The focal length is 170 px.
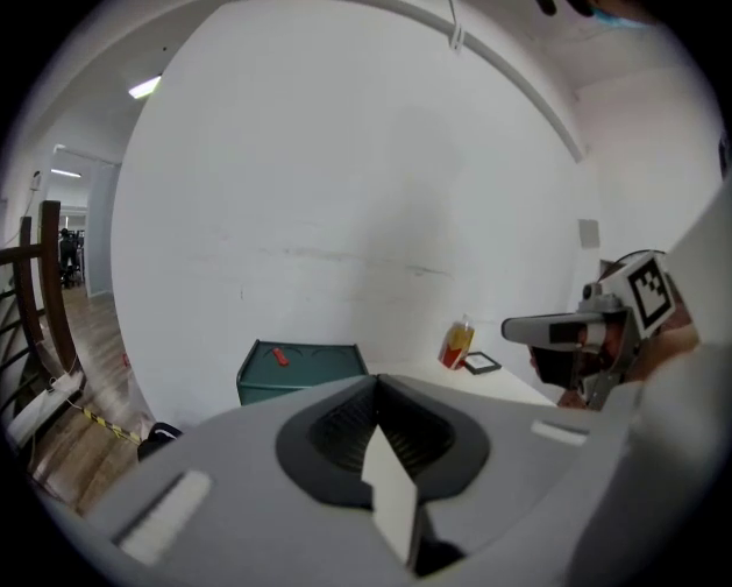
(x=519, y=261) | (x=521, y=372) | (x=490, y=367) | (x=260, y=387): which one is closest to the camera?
(x=260, y=387)

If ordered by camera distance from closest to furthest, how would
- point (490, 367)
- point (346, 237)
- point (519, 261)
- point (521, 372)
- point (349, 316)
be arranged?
point (346, 237), point (349, 316), point (490, 367), point (519, 261), point (521, 372)

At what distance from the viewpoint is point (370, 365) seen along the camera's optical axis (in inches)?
19.04

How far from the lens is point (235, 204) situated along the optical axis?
317 millimetres

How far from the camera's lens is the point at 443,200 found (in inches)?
16.81

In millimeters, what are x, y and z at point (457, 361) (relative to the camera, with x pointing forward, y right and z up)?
(482, 282, -210)

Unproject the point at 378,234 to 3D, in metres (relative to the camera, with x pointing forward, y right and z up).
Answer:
(0.412, 0.031, 0.143)

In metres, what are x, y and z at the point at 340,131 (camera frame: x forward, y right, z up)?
(0.325, -0.062, 0.384)

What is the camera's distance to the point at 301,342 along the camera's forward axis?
0.43 metres

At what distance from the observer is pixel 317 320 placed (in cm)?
42.6

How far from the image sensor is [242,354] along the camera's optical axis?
39.8cm

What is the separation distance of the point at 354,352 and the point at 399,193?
405 mm

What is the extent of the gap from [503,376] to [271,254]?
0.78 metres

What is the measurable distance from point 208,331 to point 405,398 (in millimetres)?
513

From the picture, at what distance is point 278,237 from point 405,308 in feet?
1.20

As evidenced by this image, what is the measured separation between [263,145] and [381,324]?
0.53 m

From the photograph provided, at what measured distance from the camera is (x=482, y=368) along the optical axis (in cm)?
49.0

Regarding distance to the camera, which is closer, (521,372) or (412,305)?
(412,305)

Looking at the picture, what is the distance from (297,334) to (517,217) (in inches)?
33.26

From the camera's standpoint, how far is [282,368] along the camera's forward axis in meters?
0.31

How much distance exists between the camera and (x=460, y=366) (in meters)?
0.50
